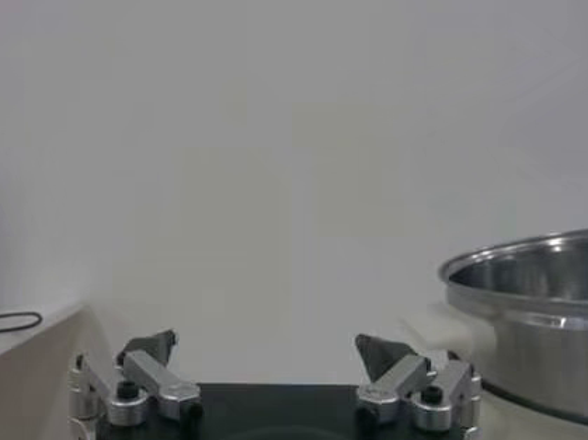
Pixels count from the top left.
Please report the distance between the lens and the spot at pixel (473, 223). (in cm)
67.0 centimeters.
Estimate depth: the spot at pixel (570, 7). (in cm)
65.3 centimeters.
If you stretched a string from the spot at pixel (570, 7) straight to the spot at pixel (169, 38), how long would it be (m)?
0.553 meters.
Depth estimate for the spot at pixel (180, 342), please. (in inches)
27.0 inches.
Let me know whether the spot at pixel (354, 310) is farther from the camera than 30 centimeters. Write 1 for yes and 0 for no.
1
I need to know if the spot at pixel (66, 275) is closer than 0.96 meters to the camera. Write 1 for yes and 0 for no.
1
